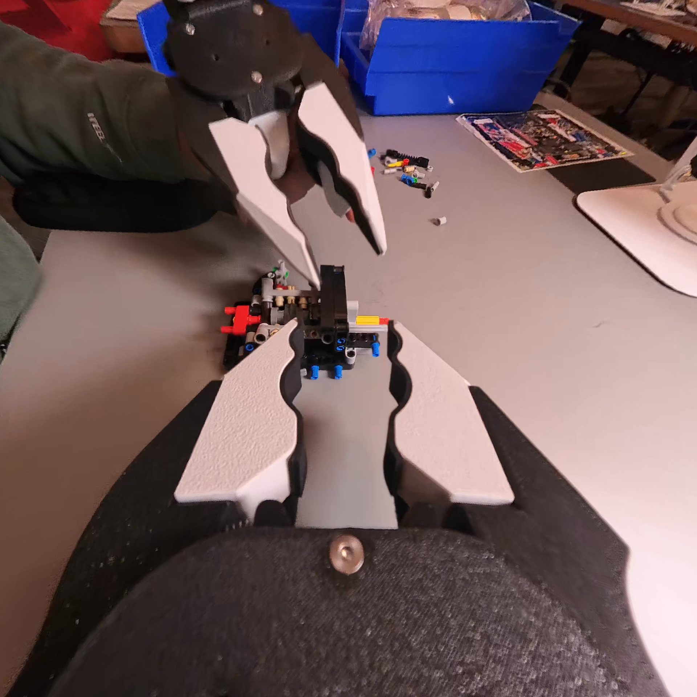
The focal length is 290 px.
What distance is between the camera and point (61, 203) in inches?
10.32

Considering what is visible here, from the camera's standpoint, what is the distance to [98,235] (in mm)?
269

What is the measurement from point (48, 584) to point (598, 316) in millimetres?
394

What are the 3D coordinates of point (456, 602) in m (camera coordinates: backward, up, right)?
(-0.044, -0.038, 0.016)

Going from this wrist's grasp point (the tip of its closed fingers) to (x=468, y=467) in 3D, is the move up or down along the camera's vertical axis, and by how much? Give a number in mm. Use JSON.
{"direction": "down", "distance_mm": 42}

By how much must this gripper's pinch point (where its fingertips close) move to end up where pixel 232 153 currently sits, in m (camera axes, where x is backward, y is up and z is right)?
(-0.006, 0.091, -0.063)

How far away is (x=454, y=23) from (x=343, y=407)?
491 millimetres

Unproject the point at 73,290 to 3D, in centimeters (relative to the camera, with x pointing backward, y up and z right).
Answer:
(-23.3, 4.6, -21.8)

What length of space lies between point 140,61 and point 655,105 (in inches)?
107.02

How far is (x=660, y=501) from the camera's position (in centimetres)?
17.2

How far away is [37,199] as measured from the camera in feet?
0.86

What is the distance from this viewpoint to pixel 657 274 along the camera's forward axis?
27.6 cm

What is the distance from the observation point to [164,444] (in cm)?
7.2

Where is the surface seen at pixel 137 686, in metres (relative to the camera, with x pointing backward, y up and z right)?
(-0.037, -0.043, -0.027)

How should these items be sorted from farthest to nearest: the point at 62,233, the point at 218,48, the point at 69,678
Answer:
the point at 62,233
the point at 218,48
the point at 69,678

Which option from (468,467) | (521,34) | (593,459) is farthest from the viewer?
(521,34)

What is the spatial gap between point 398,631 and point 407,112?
575mm

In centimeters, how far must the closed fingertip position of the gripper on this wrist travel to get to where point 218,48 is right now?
16.4

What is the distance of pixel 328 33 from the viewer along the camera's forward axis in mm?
522

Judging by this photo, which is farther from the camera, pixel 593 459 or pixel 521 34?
pixel 521 34

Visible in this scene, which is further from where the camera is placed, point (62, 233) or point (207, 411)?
point (62, 233)

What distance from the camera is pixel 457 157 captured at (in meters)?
0.39

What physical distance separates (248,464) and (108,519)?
0.088 ft

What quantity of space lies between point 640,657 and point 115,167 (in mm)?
388

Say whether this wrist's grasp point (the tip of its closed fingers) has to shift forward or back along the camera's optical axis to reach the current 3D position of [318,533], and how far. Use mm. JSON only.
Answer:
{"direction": "back", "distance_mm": 100}

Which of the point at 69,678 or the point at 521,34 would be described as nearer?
the point at 69,678

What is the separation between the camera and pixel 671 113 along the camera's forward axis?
4.851 feet
